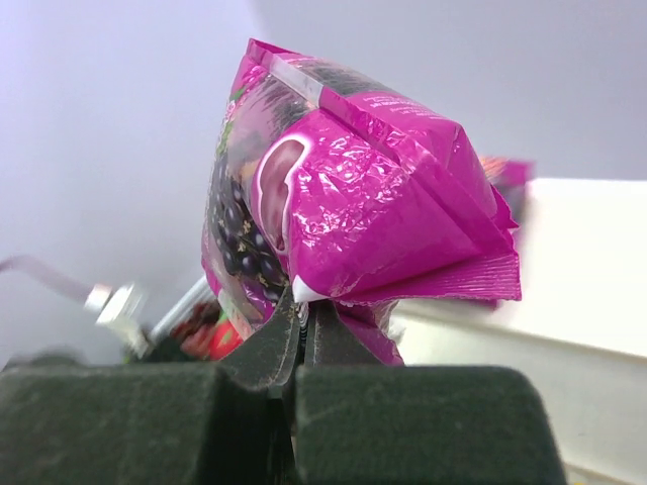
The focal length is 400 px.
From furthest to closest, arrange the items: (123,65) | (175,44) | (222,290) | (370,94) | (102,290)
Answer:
(175,44) > (123,65) > (102,290) > (222,290) > (370,94)

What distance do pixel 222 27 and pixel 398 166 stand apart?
0.84 metres

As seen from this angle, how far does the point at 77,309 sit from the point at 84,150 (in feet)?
0.98

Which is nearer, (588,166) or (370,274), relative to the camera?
(370,274)

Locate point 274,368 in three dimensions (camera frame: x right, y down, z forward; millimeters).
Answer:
(-10, 24, 76)

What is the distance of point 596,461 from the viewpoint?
0.48 metres

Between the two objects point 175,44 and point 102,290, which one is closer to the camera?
point 102,290

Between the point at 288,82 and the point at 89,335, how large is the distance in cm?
80.9

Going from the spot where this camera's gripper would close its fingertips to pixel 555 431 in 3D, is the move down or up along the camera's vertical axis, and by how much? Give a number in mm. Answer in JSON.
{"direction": "down", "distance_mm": 226}

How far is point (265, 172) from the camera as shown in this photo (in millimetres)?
131

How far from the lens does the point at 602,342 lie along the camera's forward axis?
302 mm

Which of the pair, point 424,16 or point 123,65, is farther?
point 123,65

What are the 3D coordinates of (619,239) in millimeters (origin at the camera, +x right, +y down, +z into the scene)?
(267, -4, 357)

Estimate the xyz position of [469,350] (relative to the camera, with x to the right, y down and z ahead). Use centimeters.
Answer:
(22.8, 16.8, 62.9)

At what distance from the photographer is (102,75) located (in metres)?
0.67

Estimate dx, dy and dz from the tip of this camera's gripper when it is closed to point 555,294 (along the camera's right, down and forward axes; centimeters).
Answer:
(20.5, 2.4, 19.2)

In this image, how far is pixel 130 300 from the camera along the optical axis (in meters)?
0.43

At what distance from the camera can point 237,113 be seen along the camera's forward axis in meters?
0.16

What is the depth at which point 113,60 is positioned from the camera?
67.1 centimetres

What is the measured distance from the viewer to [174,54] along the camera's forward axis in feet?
2.43

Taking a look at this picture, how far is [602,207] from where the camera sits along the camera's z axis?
0.39m

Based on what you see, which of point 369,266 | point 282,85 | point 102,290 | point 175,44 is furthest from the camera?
point 175,44

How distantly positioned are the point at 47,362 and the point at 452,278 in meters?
0.38

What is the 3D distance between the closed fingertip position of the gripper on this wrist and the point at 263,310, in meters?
0.02

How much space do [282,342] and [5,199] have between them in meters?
0.73

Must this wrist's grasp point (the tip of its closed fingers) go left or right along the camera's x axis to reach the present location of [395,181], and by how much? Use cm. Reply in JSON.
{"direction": "right", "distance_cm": 2.4}

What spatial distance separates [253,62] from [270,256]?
85 millimetres
